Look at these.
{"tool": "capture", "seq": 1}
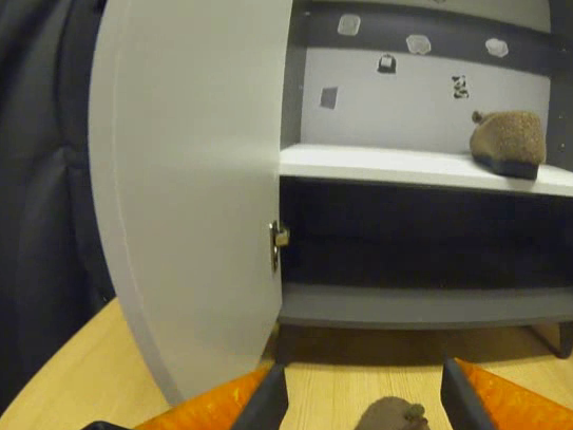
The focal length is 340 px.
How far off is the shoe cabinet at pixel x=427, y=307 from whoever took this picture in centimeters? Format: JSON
{"answer_cm": 43.5}
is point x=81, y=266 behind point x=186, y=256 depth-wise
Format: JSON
{"answer": true}
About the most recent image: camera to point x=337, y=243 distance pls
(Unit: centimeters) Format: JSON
{"answer_cm": 65.8}
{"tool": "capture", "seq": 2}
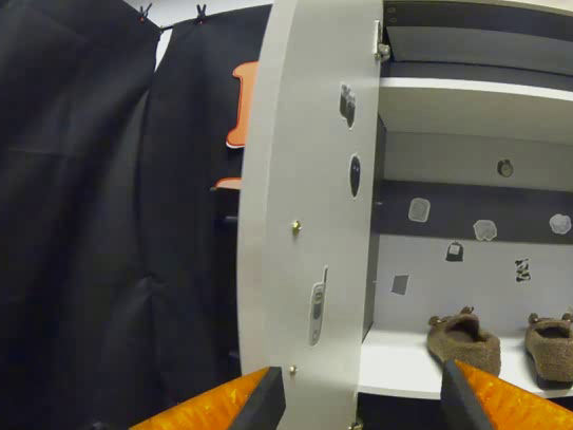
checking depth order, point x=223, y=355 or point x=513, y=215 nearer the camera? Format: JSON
{"answer": "point x=513, y=215"}
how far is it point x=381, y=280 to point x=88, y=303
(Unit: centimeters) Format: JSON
{"answer_cm": 77.9}
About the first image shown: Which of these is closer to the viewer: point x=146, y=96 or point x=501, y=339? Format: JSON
{"answer": "point x=146, y=96"}
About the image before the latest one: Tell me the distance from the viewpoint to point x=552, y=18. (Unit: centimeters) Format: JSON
{"answer_cm": 45.9}
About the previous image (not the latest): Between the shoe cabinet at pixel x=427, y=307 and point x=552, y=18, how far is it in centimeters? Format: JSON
{"answer_cm": 77.1}
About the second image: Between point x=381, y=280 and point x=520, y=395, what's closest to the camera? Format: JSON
{"answer": "point x=520, y=395"}
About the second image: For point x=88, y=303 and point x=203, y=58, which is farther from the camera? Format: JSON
{"answer": "point x=203, y=58"}
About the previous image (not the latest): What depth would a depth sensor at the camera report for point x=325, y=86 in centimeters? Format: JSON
{"answer_cm": 66.3}
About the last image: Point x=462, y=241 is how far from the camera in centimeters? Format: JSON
{"answer_cm": 59.1}
